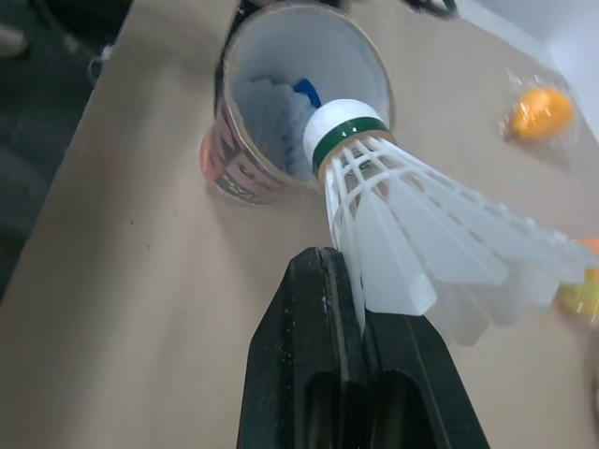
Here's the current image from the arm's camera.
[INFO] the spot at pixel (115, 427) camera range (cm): 17.3
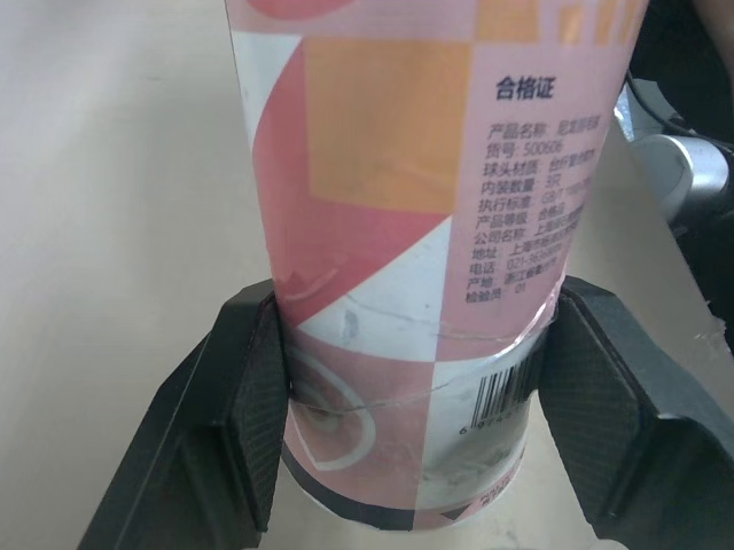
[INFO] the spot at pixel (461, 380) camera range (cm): 6.8
